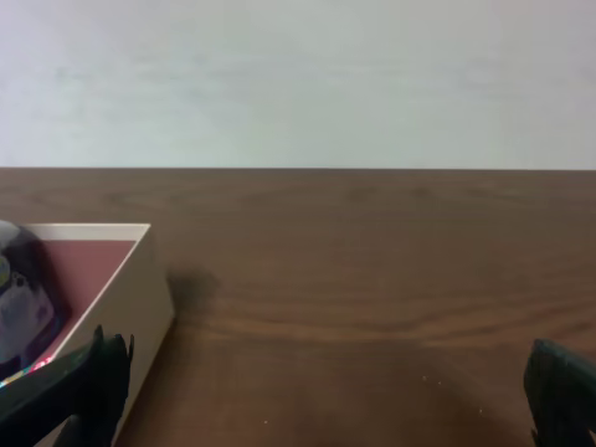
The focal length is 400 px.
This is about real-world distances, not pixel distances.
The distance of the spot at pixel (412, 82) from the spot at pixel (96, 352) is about 52.3 centimeters.
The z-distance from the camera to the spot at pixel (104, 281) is 33.8 centimeters.
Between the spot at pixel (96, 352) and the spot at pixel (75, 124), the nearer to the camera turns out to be the spot at pixel (96, 352).
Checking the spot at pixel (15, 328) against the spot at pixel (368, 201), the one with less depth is the spot at pixel (15, 328).
